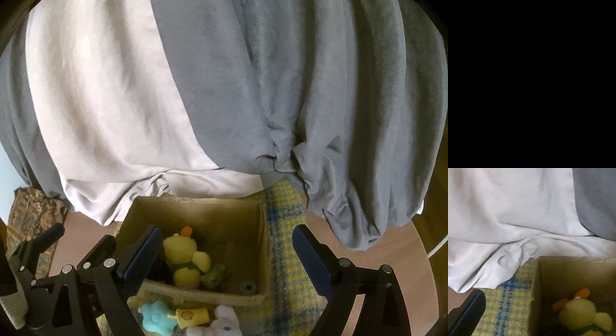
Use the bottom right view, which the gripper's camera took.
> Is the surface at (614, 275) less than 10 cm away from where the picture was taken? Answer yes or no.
no
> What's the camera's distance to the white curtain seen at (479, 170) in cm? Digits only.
29.7
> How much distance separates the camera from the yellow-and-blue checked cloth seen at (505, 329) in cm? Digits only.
32.7
